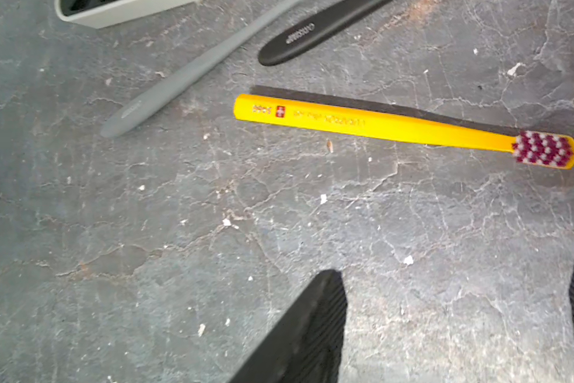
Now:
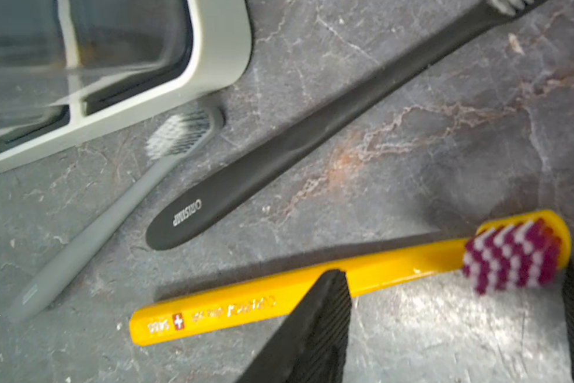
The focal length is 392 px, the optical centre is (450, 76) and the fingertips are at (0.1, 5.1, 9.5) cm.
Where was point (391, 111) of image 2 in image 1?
out of view
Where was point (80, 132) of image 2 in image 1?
out of view
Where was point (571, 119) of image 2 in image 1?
out of view
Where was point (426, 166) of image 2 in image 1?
[479, 3]
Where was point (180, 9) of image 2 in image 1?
out of view
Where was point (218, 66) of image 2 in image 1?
out of view
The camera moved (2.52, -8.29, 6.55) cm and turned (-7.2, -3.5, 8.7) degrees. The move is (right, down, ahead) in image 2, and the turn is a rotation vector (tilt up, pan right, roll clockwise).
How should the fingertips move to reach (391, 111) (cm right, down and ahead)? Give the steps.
Match in image 1: out of view, so can't triangulate
Depth ≈ 12.0 cm
Right of the camera = (x - centre x) · depth / focal length = (391 - 450) · 12.0 / 392 = -1.8 cm
Down from the camera = (y - centre y) · depth / focal length = (111 - 76) · 12.0 / 392 = 1.1 cm
From the fingertips = (right, down, depth) - fingertips = (-1.8, 1.1, 12.0) - (0.1, 5.1, 9.5) = (-1.9, -4.0, 2.5) cm
Would closing now pinch that exact spot? no
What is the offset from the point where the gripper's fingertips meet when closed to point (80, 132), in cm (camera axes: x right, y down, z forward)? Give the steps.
Match in image 1: out of view, so can't triangulate
Depth ≈ 16.2 cm
Right of the camera = (x - centre x) · depth / focal length = (80 - 450) · 16.2 / 392 = -15.3 cm
Down from the camera = (y - centre y) · depth / focal length = (132 - 76) · 16.2 / 392 = 2.3 cm
From the fingertips = (right, down, depth) - fingertips = (-15.3, 2.3, 16.2) - (0.1, 5.1, 9.5) = (-15.4, -2.8, 6.7) cm
Would closing now pinch that exact spot? no
